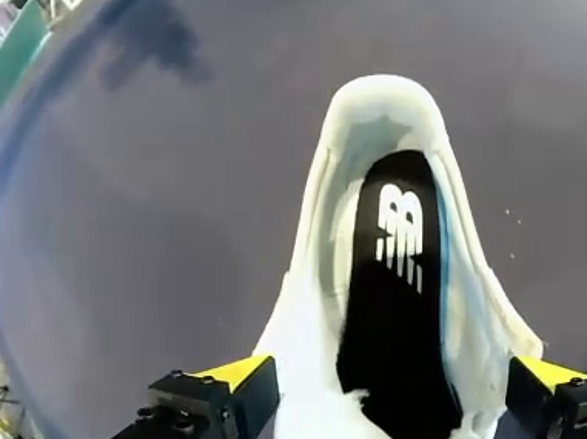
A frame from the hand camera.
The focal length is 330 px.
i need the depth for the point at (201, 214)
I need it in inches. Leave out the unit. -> 10
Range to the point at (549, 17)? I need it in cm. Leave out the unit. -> 22
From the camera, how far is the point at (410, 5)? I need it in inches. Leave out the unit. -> 10
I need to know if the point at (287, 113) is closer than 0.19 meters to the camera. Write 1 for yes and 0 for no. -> 0
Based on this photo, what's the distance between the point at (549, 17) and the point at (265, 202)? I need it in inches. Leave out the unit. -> 14
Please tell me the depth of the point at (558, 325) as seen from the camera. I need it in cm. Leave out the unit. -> 17
